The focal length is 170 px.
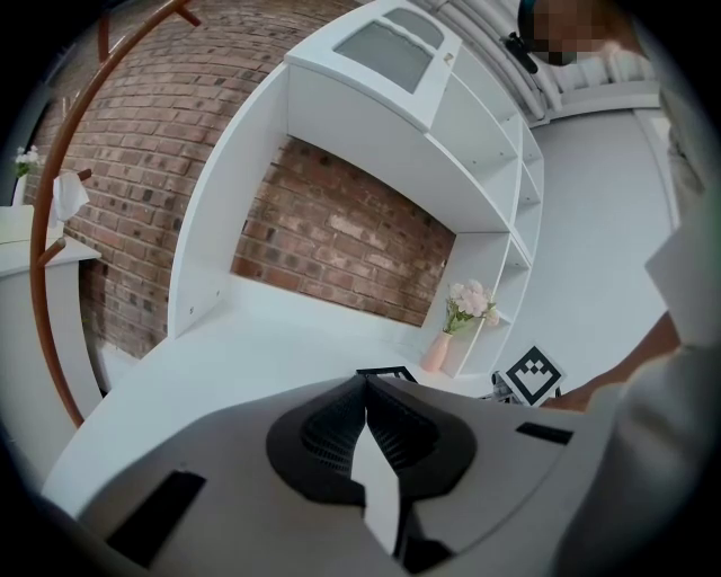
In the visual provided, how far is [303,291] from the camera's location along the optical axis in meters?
0.556

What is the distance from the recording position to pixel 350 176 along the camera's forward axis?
523 mm

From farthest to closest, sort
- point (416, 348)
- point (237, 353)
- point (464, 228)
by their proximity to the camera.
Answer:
point (416, 348) > point (464, 228) > point (237, 353)

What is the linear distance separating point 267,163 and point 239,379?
1.638ft

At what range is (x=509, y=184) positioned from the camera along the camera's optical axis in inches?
17.22

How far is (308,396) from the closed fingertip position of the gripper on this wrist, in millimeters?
50

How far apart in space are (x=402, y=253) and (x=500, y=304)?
0.498 metres

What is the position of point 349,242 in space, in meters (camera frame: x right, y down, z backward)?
(-0.049, -0.163, -0.578)

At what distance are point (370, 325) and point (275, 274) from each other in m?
0.358

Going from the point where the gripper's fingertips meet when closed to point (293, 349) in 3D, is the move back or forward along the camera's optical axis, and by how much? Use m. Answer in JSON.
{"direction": "forward", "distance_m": 0.233}

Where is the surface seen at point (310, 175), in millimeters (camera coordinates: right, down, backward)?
(-172, -369, -477)

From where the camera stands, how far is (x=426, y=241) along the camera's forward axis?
2.285 ft

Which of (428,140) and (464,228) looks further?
(464,228)

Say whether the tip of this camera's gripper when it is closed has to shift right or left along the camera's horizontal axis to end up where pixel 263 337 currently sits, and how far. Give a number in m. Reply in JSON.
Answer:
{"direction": "left", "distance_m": 0.227}

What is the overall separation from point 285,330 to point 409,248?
1.778ft

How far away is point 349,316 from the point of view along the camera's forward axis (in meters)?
0.552

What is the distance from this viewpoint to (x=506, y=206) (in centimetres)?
44.4

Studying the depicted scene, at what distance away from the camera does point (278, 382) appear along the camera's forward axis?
238mm

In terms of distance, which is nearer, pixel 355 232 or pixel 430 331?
pixel 355 232

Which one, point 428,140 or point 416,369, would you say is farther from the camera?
point 416,369

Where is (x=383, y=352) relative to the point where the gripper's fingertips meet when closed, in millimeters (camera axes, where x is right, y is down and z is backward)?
(54, 142, -405)

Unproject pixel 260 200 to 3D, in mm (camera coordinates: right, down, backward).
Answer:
(-315, -276, -442)

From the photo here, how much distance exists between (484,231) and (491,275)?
171 mm

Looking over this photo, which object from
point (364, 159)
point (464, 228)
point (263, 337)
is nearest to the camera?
point (263, 337)

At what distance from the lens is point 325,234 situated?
542mm

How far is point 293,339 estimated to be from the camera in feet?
1.256

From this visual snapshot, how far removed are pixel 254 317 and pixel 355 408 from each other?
0.415 metres
